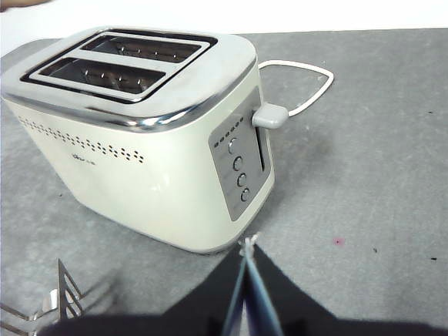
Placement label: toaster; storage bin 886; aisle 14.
[request] which closer to fingertip, the rack at column 47, row 306 or the grey lever button at column 269, row 115
Use a full sentence.
[reply] Between the grey lever button at column 269, row 115 and the rack at column 47, row 306, the end-of-arm tool is nearest to the grey lever button.
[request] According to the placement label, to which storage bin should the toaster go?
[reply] The toaster should go to storage bin 886.
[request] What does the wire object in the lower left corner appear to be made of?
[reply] It appears to be made of metal wire.
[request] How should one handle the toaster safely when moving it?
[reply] One should unplug it, let it cool and then lift it by its body with a secure grip, keeping the cord clear.
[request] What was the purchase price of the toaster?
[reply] The purchase price cannot be determined from this photo.
